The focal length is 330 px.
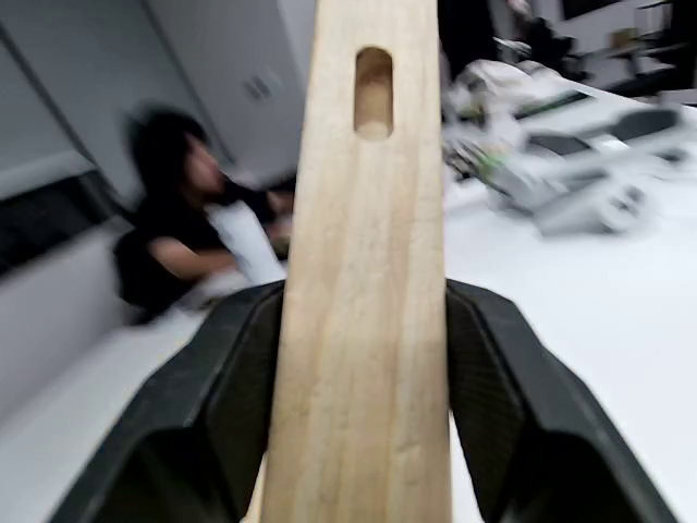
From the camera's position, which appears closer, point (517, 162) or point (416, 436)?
point (416, 436)

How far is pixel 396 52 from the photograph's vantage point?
0.090 m

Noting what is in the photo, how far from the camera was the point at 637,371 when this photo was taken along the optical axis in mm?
256

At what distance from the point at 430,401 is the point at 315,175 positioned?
6.2cm

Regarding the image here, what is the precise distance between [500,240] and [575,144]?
17.4cm

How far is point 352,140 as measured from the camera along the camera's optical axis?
0.087 m

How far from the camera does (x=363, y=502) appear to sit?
0.227 feet

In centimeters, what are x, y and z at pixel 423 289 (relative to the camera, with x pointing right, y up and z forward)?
(1.7, -0.2, 7.9)

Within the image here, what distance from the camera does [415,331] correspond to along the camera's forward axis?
3.03 inches

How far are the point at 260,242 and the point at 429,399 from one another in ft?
2.296

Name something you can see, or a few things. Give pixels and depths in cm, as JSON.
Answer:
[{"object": "leg", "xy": [365, 274], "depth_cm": 8.0}]

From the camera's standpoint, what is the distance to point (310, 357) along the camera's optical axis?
7.6cm

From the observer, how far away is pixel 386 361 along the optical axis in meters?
0.075

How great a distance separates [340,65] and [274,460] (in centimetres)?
10.0

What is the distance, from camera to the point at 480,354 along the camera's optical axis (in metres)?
0.063

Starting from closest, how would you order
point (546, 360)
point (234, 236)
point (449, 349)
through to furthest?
point (546, 360), point (449, 349), point (234, 236)

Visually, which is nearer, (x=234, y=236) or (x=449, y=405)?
(x=449, y=405)

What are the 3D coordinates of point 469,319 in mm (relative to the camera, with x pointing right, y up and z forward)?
(25, -9, 69)
